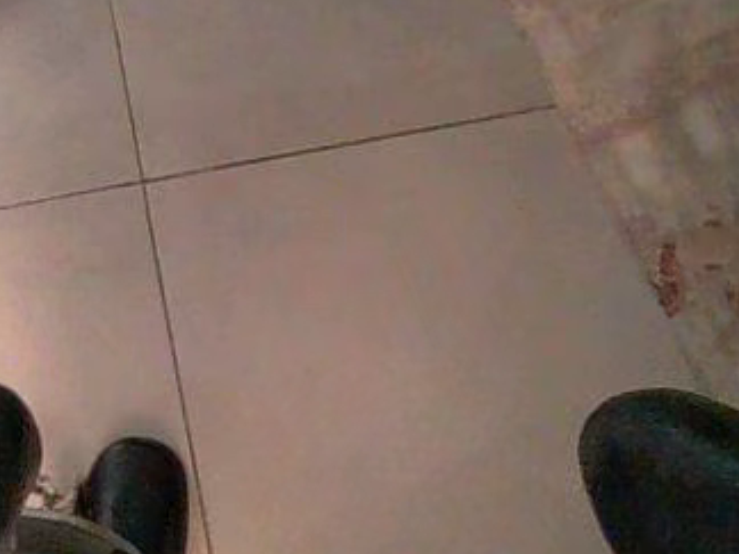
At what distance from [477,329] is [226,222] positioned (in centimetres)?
18.7

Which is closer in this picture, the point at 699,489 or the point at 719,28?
the point at 699,489

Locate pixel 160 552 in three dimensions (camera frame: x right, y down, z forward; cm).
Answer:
(-13.2, 17.6, 56.5)

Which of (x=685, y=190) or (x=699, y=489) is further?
(x=685, y=190)

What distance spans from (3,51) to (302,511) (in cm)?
37.4

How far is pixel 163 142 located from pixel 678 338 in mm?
381

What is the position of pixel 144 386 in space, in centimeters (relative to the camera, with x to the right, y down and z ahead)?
(-15.2, 7.5, 60.7)

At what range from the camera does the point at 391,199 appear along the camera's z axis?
0.639m

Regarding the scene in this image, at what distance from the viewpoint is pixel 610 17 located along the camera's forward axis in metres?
0.673

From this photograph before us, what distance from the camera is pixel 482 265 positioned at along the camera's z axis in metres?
0.648

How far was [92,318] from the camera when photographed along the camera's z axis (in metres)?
0.603

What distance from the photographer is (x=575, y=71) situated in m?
0.667

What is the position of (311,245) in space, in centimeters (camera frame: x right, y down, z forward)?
(-4.0, -2.1, 62.8)

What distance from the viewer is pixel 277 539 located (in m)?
0.616

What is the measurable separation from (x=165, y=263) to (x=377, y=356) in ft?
0.518

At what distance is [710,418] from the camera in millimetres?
92

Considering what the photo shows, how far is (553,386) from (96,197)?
0.338 meters

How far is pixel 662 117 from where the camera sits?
2.217 feet

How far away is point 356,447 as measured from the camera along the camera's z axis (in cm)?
62.7

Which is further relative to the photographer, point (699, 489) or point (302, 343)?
point (302, 343)

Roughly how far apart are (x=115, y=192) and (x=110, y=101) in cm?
6.2
